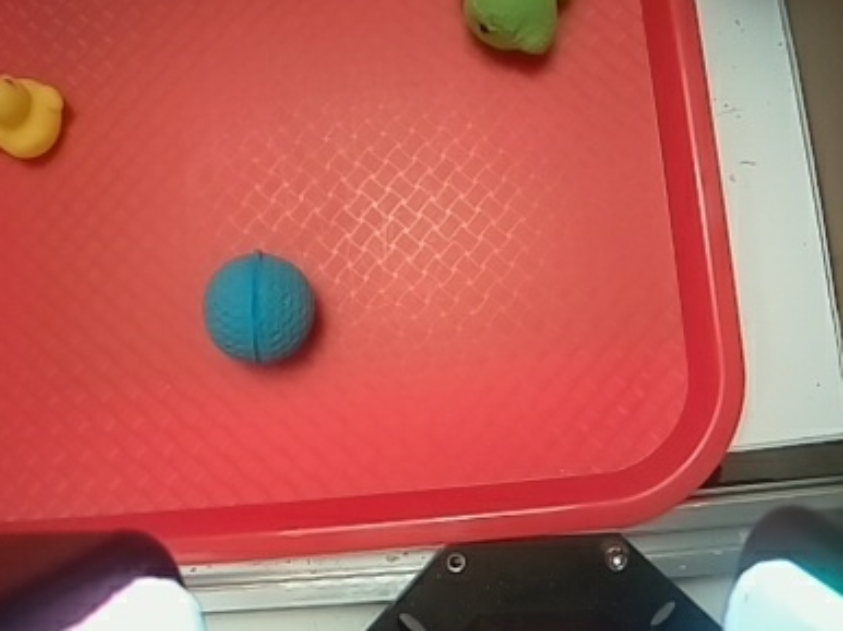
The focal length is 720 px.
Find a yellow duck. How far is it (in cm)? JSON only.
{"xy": [22, 110], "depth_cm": 29.0}
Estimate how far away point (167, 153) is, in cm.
30.1
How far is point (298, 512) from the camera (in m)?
0.28
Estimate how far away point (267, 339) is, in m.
0.27
